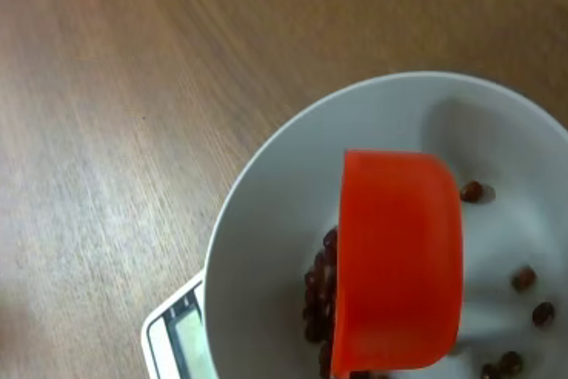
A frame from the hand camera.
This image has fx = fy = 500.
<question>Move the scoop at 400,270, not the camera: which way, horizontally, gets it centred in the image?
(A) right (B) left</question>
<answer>B</answer>
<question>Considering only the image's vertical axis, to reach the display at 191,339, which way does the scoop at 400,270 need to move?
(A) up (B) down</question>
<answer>B</answer>
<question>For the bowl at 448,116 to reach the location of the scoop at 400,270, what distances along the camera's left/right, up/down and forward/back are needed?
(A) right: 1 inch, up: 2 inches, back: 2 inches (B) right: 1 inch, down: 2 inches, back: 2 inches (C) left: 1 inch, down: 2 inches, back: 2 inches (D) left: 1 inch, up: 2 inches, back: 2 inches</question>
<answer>C</answer>
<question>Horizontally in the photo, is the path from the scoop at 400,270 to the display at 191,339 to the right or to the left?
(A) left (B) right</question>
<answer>A</answer>
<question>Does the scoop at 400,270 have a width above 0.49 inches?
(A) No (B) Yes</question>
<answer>B</answer>
